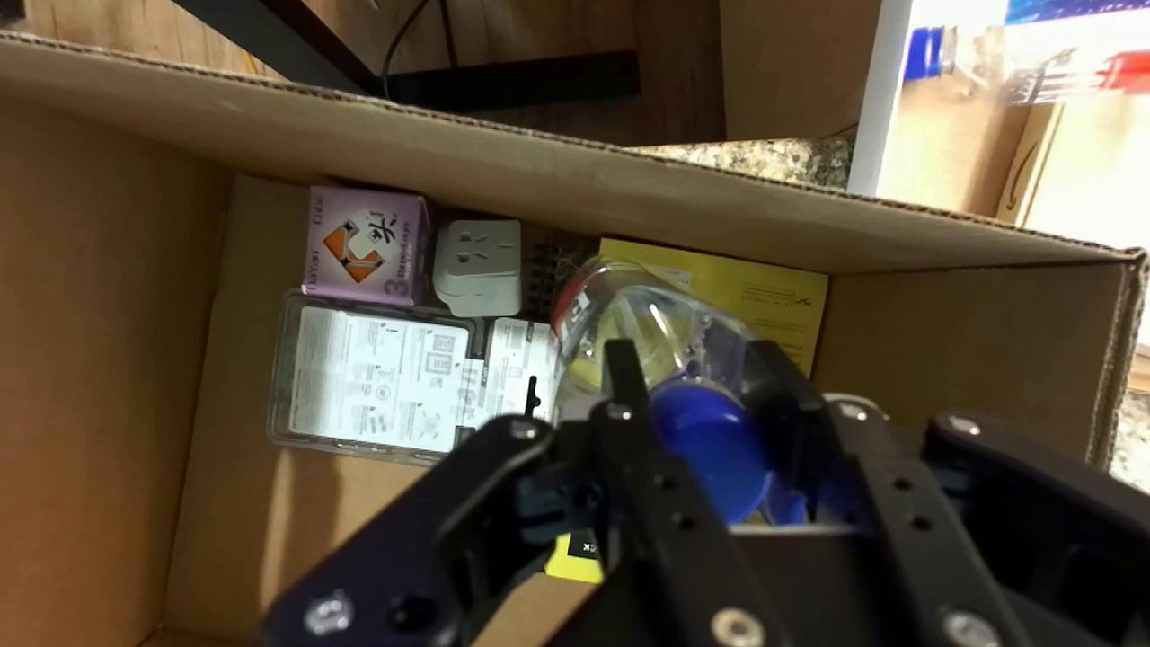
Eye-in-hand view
(1) Two claims: the plug adapter is to the left of the yellow booklet, or the plug adapter is to the right of the yellow booklet, from the camera's view. Which direction appears in the true claim: left or right?
Solution: Left.
(2) Using pixel coordinates with the origin at the top-left corner, does the plug adapter have a larger x value than the yellow booklet?
Solution: No.
